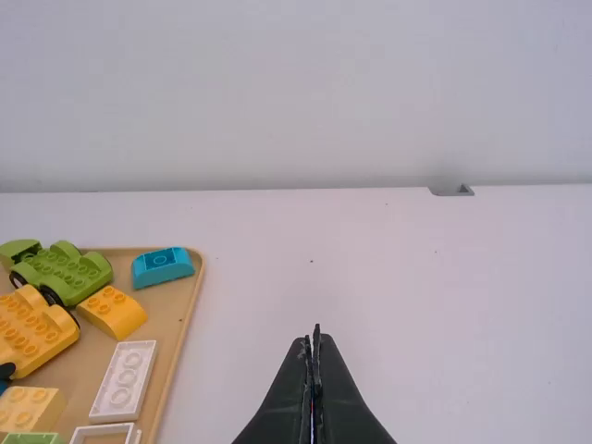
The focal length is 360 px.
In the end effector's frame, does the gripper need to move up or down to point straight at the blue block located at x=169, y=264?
Down

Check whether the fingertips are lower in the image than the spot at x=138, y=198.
Yes

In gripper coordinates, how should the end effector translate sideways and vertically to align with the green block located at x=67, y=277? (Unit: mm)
Left 236 mm / down 130 mm

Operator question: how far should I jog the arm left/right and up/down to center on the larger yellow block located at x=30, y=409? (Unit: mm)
Left 191 mm / down 152 mm

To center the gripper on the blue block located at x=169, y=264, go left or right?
Left

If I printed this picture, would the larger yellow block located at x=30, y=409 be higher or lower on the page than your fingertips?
Lower

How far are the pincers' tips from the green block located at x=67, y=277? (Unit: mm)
352 mm

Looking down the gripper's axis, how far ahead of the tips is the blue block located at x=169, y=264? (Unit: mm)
250 mm

